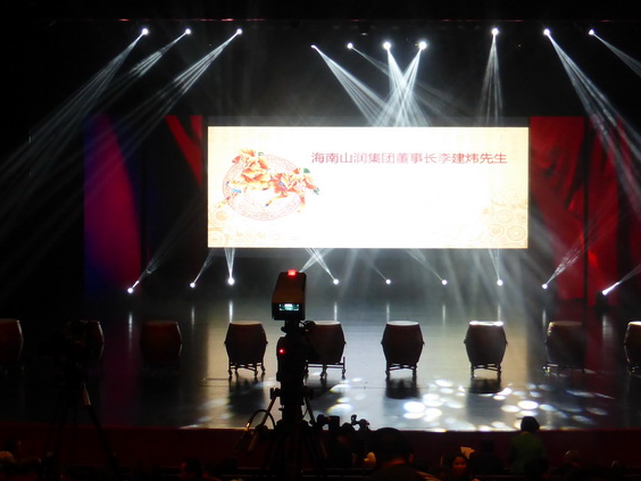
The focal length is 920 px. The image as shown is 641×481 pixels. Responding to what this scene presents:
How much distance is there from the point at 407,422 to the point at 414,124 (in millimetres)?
7138

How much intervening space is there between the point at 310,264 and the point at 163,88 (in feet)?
11.4

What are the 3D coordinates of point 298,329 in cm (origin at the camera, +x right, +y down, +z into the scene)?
(-9, 38, 401)

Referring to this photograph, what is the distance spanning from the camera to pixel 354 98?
44.8 feet

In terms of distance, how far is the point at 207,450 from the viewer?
6.91 metres

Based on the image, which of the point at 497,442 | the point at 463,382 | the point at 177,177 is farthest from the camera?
the point at 177,177

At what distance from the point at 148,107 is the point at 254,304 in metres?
3.36

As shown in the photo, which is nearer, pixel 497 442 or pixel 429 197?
pixel 497 442

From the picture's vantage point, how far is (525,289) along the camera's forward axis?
13.6 m

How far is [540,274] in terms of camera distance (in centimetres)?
1362

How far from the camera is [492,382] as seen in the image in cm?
851

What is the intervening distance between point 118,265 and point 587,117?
7.35 metres

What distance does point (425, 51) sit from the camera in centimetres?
1326

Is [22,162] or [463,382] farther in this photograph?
[22,162]

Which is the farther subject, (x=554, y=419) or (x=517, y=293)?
(x=517, y=293)

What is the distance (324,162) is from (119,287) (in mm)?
4003

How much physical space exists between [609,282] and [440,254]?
254 cm

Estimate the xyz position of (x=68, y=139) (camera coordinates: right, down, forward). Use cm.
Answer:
(-357, -144, 1313)

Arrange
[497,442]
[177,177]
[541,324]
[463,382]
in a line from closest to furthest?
[497,442], [463,382], [541,324], [177,177]

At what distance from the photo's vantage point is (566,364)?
8.90m

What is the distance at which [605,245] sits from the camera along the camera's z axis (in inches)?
526

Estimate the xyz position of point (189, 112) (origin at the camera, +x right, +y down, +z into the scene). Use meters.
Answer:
(-1.99, -1.95, 13.94)

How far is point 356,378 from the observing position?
8.86 m
